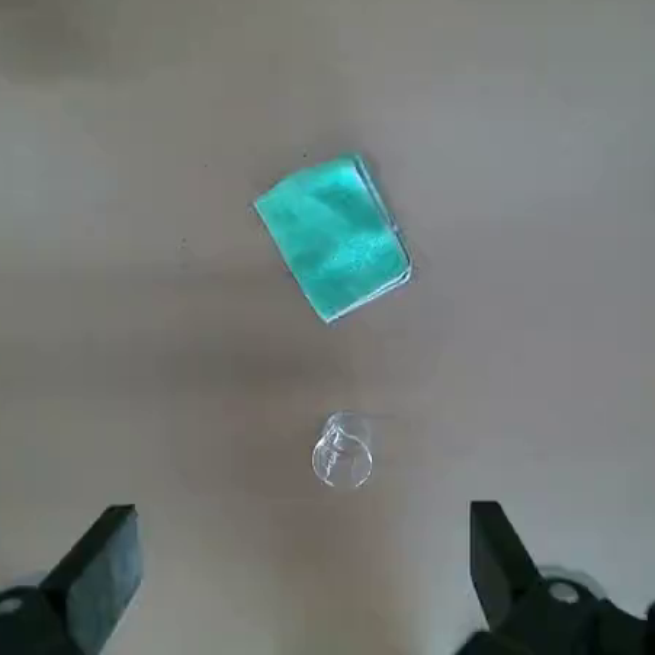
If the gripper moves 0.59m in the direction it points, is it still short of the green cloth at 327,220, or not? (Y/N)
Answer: N
